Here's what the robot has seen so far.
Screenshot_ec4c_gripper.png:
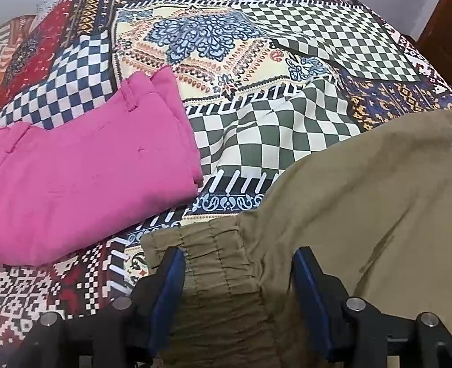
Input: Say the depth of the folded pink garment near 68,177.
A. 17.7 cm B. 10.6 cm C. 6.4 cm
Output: A.
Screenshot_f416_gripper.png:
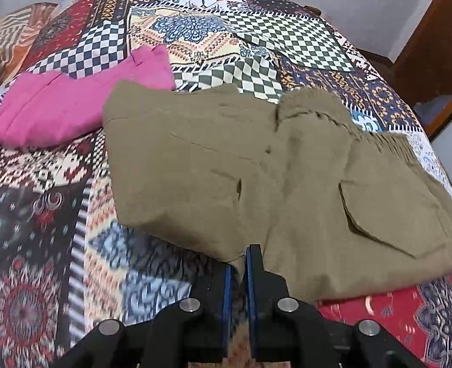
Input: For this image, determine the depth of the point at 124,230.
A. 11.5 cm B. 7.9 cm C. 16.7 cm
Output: C.
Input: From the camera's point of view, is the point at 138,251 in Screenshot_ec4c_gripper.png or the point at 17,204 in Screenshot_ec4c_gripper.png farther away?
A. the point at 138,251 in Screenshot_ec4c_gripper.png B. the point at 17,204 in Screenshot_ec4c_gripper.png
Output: B.
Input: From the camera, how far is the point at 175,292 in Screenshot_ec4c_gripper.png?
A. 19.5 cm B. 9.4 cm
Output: B.
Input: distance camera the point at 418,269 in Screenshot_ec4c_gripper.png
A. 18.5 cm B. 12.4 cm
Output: B.
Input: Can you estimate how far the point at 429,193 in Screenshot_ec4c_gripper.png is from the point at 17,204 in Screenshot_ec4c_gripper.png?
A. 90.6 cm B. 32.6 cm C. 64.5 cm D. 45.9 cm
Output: B.
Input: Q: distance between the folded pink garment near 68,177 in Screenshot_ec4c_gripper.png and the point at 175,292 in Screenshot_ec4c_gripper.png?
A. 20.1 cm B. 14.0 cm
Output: B.
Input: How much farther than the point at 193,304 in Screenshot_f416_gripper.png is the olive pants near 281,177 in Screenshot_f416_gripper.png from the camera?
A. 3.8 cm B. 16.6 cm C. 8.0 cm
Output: C.
